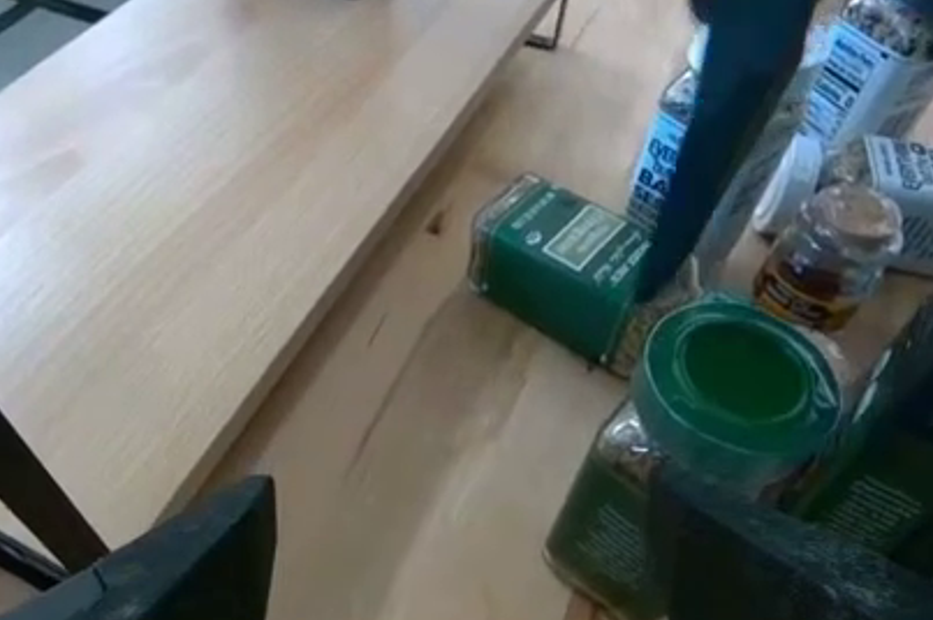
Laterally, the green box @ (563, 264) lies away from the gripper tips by 6 centimetres right.
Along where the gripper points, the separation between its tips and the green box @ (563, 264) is 19 centimetres.
